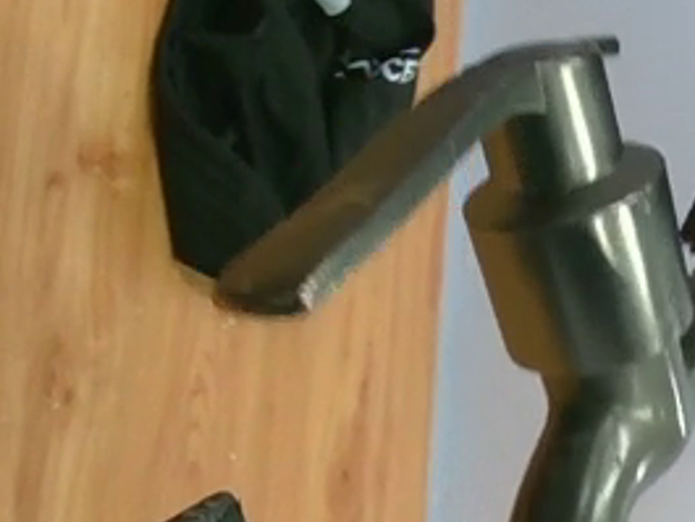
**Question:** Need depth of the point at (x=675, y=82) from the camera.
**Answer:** 33.2 inches

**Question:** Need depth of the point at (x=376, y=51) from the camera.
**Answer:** 23.0 inches

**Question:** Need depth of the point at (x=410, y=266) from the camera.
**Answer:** 31.1 inches

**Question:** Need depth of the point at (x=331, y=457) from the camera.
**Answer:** 25.9 inches

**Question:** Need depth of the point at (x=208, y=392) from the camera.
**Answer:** 20.9 inches

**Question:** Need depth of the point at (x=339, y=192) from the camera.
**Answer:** 5.0 inches

